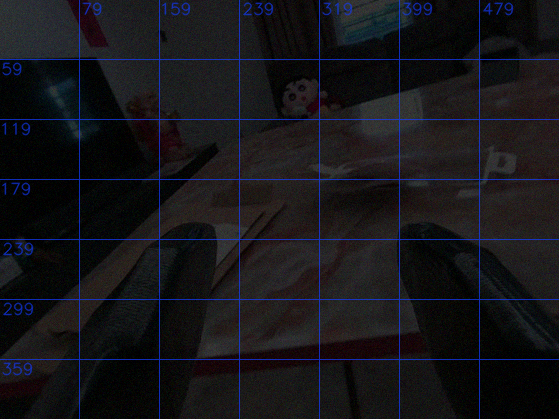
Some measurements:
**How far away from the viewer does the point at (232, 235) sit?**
It's 0.402 m away.

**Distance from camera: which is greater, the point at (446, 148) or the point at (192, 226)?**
The point at (446, 148).

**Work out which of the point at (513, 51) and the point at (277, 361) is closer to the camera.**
The point at (277, 361) is in front.

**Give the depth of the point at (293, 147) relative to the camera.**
Maybe 0.745 m.

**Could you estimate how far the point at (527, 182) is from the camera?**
0.335 m.

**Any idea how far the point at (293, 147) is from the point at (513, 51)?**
About 0.491 m apart.

